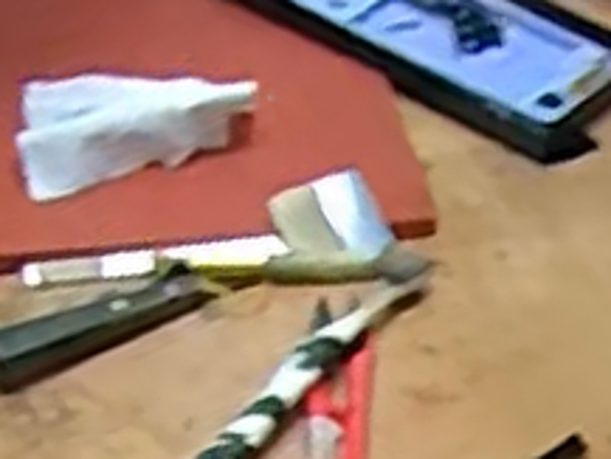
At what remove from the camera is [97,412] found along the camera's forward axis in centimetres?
59.7

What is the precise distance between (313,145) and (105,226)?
8.7 cm

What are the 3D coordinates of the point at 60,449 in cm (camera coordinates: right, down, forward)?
(-7.8, 7.0, 58.1)

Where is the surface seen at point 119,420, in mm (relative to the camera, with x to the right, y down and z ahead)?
(-60, 63, 594)

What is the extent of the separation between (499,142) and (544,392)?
0.467ft

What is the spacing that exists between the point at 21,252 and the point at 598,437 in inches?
8.60

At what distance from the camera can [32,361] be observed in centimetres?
60.0

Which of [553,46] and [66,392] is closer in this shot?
[66,392]

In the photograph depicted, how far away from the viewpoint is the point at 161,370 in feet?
2.034

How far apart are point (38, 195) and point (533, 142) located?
0.661 feet

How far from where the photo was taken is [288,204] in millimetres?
670

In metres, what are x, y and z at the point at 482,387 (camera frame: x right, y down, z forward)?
(0.062, 0.055, 0.623)

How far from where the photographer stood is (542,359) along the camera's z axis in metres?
0.640

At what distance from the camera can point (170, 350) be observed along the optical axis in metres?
0.626

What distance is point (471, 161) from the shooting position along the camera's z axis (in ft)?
2.365

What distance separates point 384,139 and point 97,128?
0.368ft

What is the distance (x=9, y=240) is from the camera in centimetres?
66.0

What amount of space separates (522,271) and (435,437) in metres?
0.107

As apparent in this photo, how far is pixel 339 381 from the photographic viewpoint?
0.607 metres
